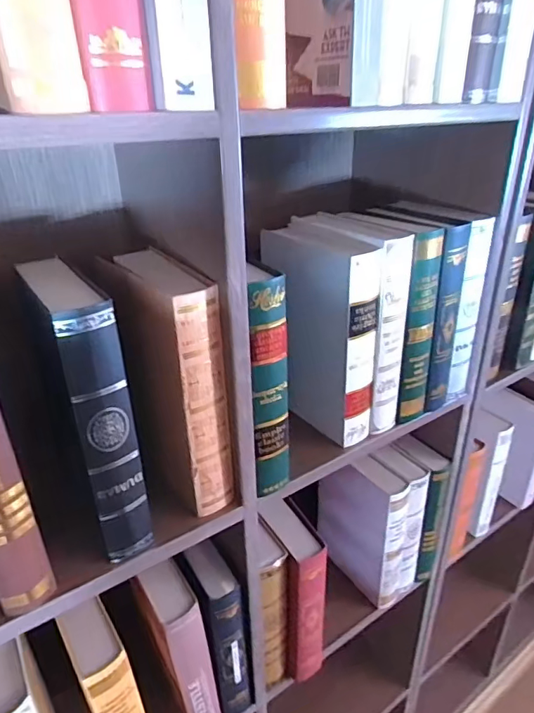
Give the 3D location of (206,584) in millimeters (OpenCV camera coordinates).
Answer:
(-75, 285, 606)

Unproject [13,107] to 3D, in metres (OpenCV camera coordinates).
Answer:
(-0.155, -0.153, 0.289)

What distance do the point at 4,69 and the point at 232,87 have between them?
15.0 centimetres

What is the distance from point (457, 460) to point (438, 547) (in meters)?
0.196

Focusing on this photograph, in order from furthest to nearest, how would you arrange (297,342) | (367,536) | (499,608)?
(499,608) → (367,536) → (297,342)

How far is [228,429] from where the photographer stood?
0.507 metres

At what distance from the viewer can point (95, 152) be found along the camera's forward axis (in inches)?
22.56

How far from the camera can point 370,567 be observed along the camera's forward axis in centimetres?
82.1

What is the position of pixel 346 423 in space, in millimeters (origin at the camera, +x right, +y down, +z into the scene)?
(104, 85, 607)

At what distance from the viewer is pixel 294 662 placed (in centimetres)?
74.5

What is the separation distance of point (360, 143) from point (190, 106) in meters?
0.487

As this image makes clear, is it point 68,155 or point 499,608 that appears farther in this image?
point 499,608

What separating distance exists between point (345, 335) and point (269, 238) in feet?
0.552

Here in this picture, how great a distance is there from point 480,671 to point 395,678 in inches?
25.78

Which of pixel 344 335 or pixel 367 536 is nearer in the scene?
pixel 344 335

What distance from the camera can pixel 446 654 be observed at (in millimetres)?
1569

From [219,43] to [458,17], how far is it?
0.901 feet

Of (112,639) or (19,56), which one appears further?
(112,639)

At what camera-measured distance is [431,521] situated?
0.818 m

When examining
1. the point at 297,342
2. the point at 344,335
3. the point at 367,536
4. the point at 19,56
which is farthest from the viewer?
the point at 367,536

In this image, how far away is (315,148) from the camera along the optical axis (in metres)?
0.711

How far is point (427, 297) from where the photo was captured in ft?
1.906

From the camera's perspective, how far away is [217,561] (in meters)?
0.630
